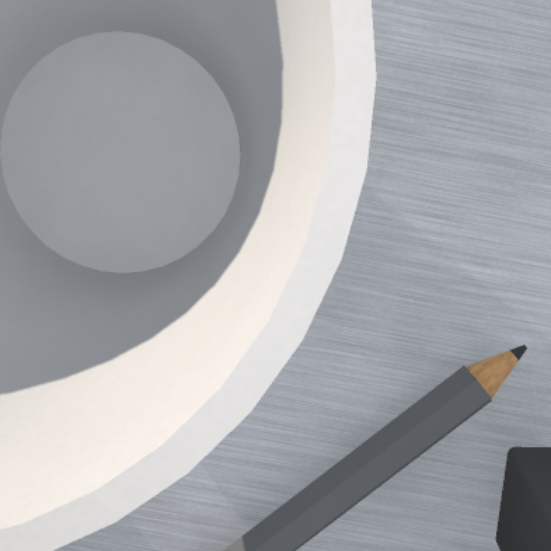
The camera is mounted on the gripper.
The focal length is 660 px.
closer one? point (67, 453) / point (419, 410)
A: point (67, 453)
B: point (419, 410)
=> A
If I'm looking through this camera, how far away is the cup @ (108, 182)?
A: 0.473 meters
B: 0.137 meters
C: 0.255 meters
D: 0.074 meters
=> B
Estimate the camera's range to the pencil @ (314, 508).
A: 0.081 meters
B: 0.140 meters
=> B
